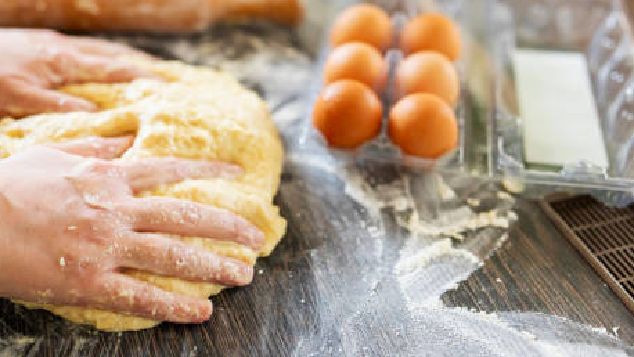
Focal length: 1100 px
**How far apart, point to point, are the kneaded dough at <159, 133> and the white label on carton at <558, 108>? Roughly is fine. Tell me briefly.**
Around 29 centimeters.

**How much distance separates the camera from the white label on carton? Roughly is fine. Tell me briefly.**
Maybe 78 centimeters.

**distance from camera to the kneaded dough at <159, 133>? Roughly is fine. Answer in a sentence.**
It's about 69 centimeters away.

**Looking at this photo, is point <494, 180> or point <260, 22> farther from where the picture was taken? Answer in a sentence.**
I think point <260, 22>.

